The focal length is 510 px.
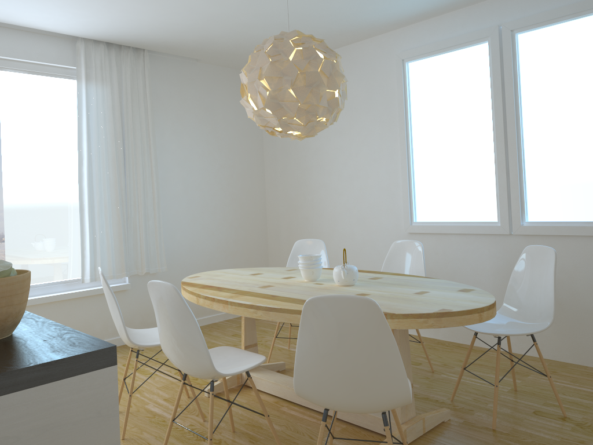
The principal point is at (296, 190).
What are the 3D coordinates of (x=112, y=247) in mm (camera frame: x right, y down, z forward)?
(-1604, 497, 4472)

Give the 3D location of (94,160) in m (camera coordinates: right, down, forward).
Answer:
(-1.75, -0.26, 4.44)

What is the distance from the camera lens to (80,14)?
12.7ft

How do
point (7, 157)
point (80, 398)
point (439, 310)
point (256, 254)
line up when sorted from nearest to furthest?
point (80, 398)
point (439, 310)
point (7, 157)
point (256, 254)

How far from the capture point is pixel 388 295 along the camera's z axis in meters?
2.59

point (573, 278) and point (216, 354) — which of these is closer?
point (216, 354)

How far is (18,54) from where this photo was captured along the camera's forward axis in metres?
4.12

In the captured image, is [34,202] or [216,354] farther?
[34,202]

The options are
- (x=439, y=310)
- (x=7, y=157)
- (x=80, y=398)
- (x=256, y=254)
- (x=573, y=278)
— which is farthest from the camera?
(x=256, y=254)

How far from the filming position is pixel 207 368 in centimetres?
222

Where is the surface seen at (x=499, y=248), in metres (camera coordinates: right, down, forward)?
(1.56, 0.45, 3.93)

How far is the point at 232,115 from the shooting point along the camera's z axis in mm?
5597

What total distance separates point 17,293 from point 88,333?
142 inches

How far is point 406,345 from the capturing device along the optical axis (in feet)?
8.55

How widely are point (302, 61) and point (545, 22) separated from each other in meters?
2.00

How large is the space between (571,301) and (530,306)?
2.74 ft

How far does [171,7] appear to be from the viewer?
381 centimetres

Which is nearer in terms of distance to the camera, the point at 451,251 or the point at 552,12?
the point at 552,12

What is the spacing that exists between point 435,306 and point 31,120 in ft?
11.8

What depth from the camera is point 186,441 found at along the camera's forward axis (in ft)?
8.78

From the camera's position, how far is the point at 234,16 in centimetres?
406

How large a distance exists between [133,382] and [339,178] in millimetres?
2875

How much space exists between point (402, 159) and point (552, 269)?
187cm
